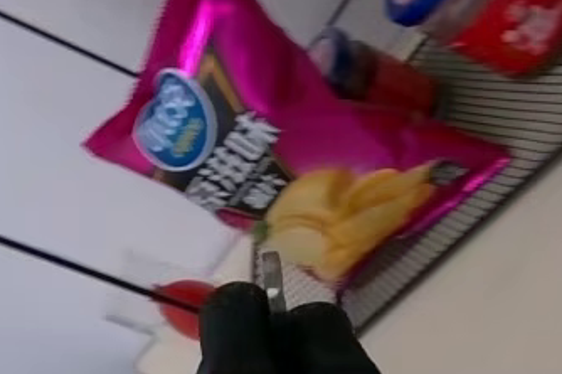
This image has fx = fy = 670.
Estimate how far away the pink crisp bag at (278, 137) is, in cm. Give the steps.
Real size ≈ 17.7 cm
Edges: (151, 47), (411, 231)
Apparent size = √((411 - 151)² + (231 - 47)²) = 319 px
Distance from the camera = focal length · real size / apparent size = 670 · 17.7 / 319 = 37.2 cm
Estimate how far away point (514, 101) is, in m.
0.36
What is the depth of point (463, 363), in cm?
32.6
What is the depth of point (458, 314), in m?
0.34
